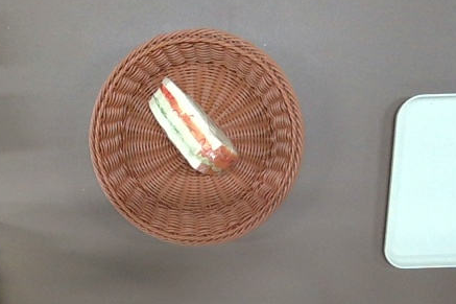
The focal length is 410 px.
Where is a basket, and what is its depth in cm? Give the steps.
Position in the image: (134, 185)
Edges: (120, 213), (273, 60)
Span in the image = sqrt((273 - 120)**2 + (213 - 60)**2) = 216 px
Actual span ~ 29.4 cm
Depth = focal length * actual span / span in the image = 410 * 29.4 / 216 = 55.8 cm
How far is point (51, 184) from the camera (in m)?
0.635
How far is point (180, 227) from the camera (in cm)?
60.4
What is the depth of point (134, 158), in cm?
60.7
